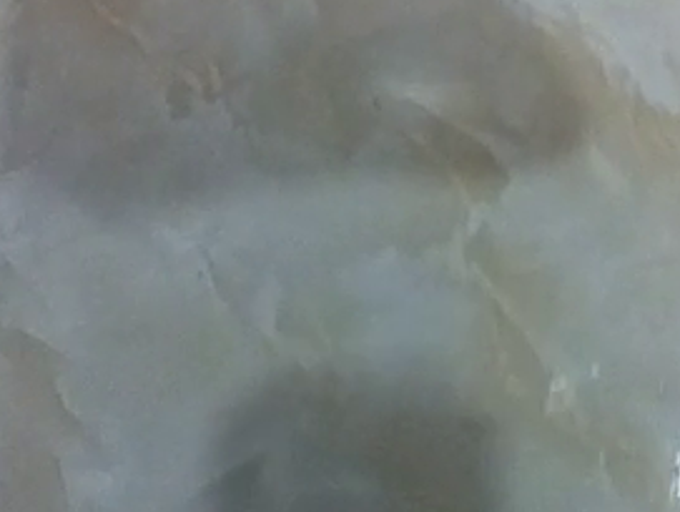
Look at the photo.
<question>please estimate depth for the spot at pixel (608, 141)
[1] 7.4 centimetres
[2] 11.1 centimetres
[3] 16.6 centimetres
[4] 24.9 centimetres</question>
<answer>2</answer>
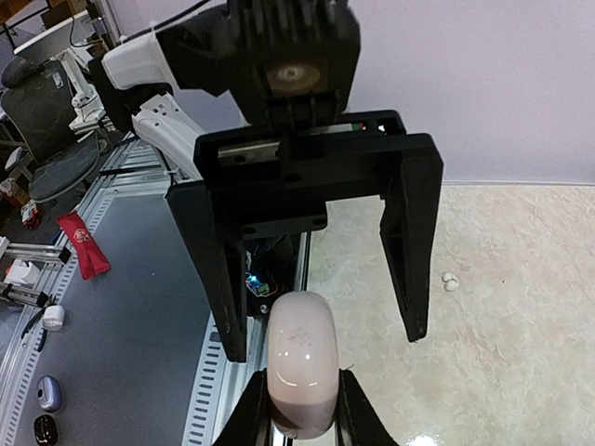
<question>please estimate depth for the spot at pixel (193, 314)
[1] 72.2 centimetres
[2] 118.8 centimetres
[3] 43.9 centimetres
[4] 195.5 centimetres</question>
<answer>3</answer>
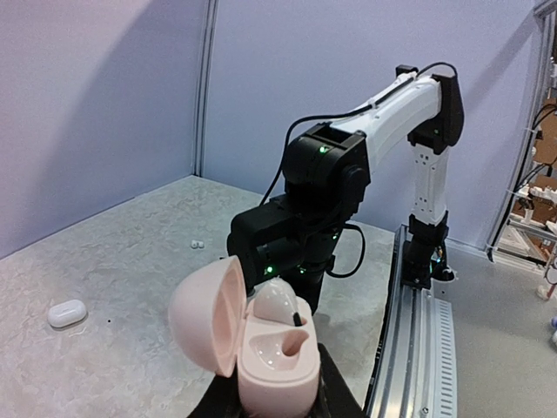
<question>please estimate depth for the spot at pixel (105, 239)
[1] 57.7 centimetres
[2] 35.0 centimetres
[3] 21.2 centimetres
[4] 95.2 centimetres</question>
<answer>1</answer>
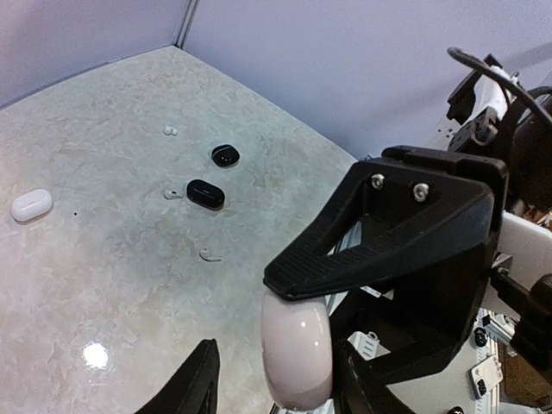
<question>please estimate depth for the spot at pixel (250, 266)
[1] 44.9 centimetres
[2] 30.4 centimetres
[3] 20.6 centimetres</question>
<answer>1</answer>
